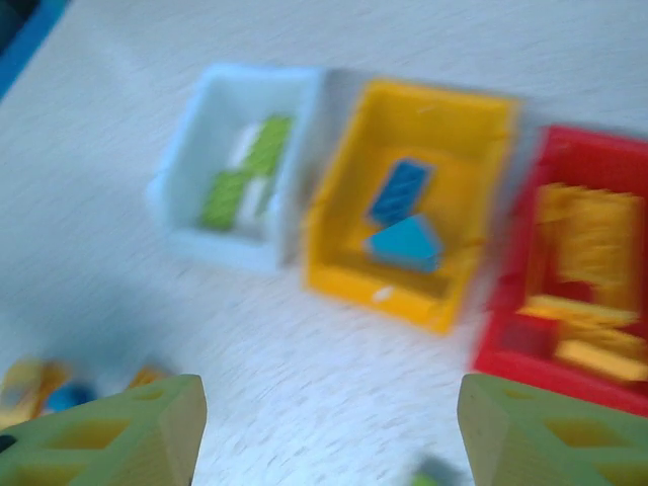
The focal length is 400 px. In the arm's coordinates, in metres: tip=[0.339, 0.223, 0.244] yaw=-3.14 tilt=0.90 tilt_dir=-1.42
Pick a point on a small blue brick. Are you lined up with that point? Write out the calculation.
Small blue brick: pixel (406, 182)
Where the gripper would land if lowered straight down: (386, 416)
Gap right in the image ≈ 0.031 m
Gap up in the image ≈ 0.187 m
Image right, in the arm's axes = (cos(yaw), sin(yaw)) = (cos(-3.14), sin(-3.14)) = (-1.000, -0.002)
Image up, in the arm's axes = (-sin(yaw), cos(yaw)) = (0.002, -1.000)
Move = gap right * image right + gap up * image up = 0.031 * (-1.000, -0.002) + 0.187 * (0.002, -1.000) = (-0.031, -0.187) m
Goal = tip + move = (0.339, 0.223) + (-0.031, -0.187) = (0.308, 0.036) m
Distance to move = sqrt((-0.031)^2 + (-0.187)^2) = 0.190 m
Lined up (within 0.02 m)? 0.190 >= 0.02, so no
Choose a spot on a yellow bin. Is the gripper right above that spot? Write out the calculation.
Yellow bin: pixel (460, 132)
Where the gripper would land if lowered straight down: (386, 416)
Gap right in the image ≈ 0.079 m
Gap up in the image ≈ 0.220 m
Image right, in the arm's axes = (cos(yaw), sin(yaw)) = (cos(-3.14), sin(-3.14)) = (-1.000, -0.002)
Image up, in the arm's axes = (-sin(yaw), cos(yaw)) = (0.002, -1.000)
Move = gap right * image right + gap up * image up = 0.079 * (-1.000, -0.002) + 0.220 * (0.002, -1.000) = (-0.079, -0.220) m
Goal = tip + move = (0.339, 0.223) + (-0.079, -0.220) = (0.260, 0.003) m
Distance to move = sqrt((-0.079)^2 + (-0.220)^2) = 0.234 m
Lined up (within 0.02 m)? 0.234 >= 0.02, so no
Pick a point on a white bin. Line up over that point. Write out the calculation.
White bin: pixel (237, 96)
Where the gripper would land if lowered straight down: (386, 416)
Gap right in the image ≈ -0.125 m
Gap up in the image ≈ 0.292 m
Image right, in the arm's axes = (cos(yaw), sin(yaw)) = (cos(-3.14), sin(-3.14)) = (-1.000, -0.002)
Image up, in the arm's axes = (-sin(yaw), cos(yaw)) = (0.002, -1.000)
Move = gap right * image right + gap up * image up = -0.125 * (-1.000, -0.002) + 0.292 * (0.002, -1.000) = (0.126, -0.292) m
Goal = tip + move = (0.339, 0.223) + (0.126, -0.292) = (0.465, -0.069) m
Distance to move = sqrt(0.126^2 + (-0.292)^2) = 0.318 m
Already lined up (within 0.02 m)? 0.318 >= 0.02, so no
